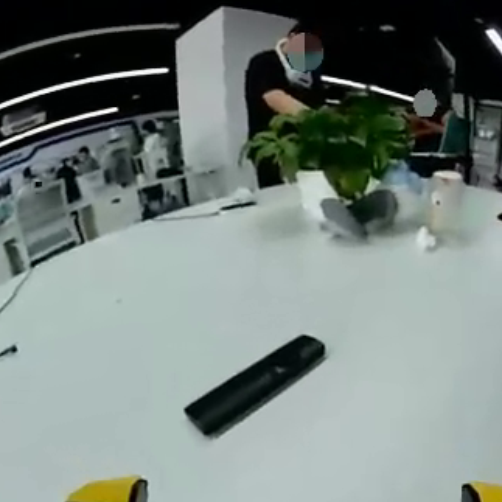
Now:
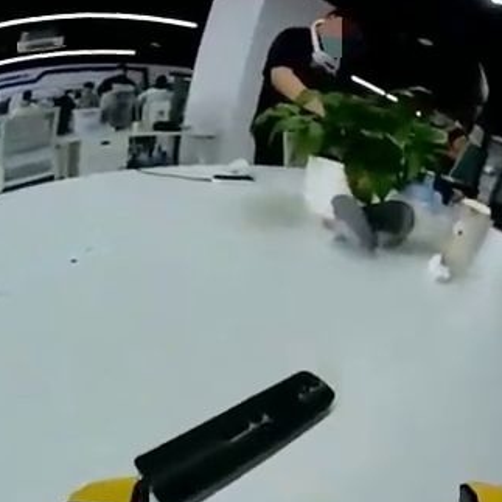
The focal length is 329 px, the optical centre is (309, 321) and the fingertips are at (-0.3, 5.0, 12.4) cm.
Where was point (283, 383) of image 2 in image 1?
[287, 345]
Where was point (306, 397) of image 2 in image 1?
[307, 354]
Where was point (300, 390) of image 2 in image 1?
[302, 350]
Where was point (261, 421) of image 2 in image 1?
[275, 372]
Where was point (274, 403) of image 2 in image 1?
[282, 359]
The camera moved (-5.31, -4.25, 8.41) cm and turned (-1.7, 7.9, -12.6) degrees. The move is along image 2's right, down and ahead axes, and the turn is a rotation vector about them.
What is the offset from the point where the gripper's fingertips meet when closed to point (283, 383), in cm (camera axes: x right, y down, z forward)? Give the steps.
In image 1: (287, 345)
Lens distortion: small
With the camera's turn undone = (287, 345) rotated by (1.7, -7.9, 12.6) degrees = (237, 325)
Disparity in y = 325 - 383 = -58 px
Pixels from centre = 325 - 321 = 4 px
Depth = (focal length * move down - pixels from centre * move ahead) / disparity = (329 * (-4.25) - 4 * 8.41) / (-58) = (-1398.25 - 33.64) / (-58) = -1431.89 / (-58) = 24.7 cm
Right of the camera = (x - centre x) * depth / focal length = (283 - 309) * 24.7 / 329 = -2.0 cm
Down from the camera = (y - centre y) * depth / focal length = (383 - 321) * 24.7 / 329 = 4.7 cm
Offset = (right, down, depth) - fingertips = (-2.0, 4.7, 24.7) - (-0.3, 5.0, 12.4) = (-1.7, -0.3, 12.3) cm
Between the fingers? no
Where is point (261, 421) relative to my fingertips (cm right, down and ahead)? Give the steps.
In image 1: (275, 372)
Lens distortion: small
With the camera's turn undone = (275, 372) rotated by (1.7, -7.9, 12.6) degrees = (219, 349)
Disparity in y = 349 - 421 = -72 px
Pixels from centre = 349 - 321 = 28 px
Depth = (focal length * move down - pixels from centre * move ahead) / disparity = (329 * (-4.25) - 28 * 8.41) / (-72) = (-1398.25 - 235.48) / (-72) = -1633.73 / (-72) = 22.7 cm
Right of the camera ~ -3.4 cm
Down from the camera ~ 7.2 cm
Offset = (right, down, depth) - fingertips = (-3.4, 7.2, 22.7) - (-0.3, 5.0, 12.4) = (-3.1, 2.2, 10.3) cm
Between the fingers? no
